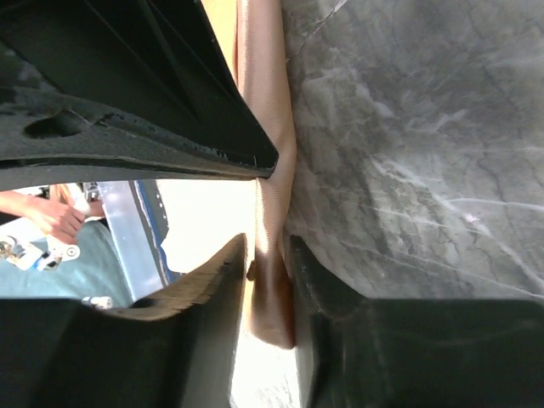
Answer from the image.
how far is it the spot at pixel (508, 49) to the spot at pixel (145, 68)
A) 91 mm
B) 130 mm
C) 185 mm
A)
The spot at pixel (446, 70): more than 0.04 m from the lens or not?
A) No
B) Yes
B)
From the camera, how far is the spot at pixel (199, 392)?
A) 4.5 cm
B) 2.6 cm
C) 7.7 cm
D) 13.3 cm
C)
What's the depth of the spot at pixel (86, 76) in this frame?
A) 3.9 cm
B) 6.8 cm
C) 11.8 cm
B)
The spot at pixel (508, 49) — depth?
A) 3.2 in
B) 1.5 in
A)
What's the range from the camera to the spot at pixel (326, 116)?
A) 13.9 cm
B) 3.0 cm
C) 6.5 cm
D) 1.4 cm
A)
